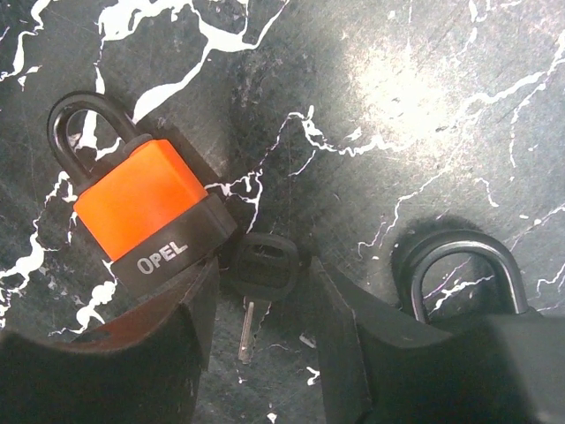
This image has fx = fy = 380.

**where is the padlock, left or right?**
left

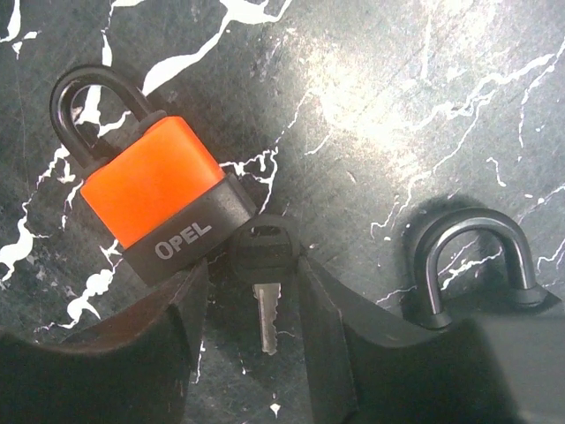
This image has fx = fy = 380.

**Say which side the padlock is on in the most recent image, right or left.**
left

